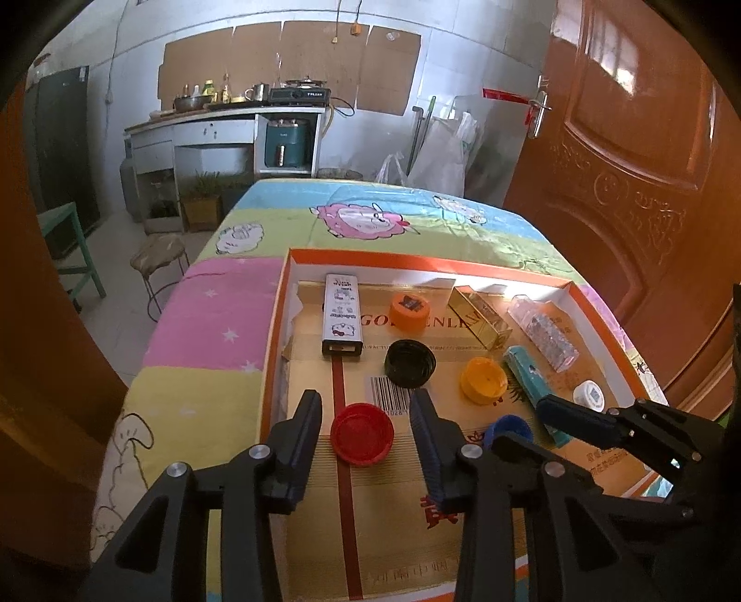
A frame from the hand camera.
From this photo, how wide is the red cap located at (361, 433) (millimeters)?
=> Around 30 mm, I'd say.
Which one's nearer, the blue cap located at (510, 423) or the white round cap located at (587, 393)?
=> Should be the blue cap.
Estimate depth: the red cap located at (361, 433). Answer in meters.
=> Depth: 0.131 m.
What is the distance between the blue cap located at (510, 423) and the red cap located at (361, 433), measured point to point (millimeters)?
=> Just about 86 mm.
